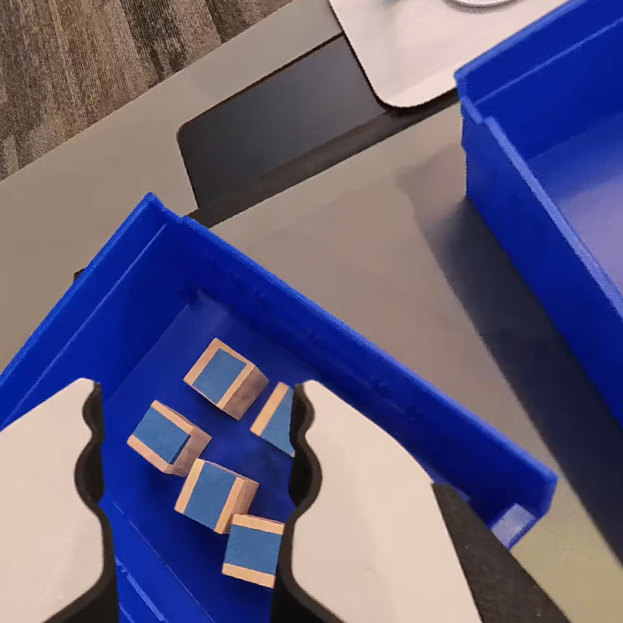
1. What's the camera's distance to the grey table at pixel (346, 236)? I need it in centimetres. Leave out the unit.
41
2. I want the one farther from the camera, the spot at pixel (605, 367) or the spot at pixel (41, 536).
spot at pixel (605, 367)
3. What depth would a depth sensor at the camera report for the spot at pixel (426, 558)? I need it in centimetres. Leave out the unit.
8
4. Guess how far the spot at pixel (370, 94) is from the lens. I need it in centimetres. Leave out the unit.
46
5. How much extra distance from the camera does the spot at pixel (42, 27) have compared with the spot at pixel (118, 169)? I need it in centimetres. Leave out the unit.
136
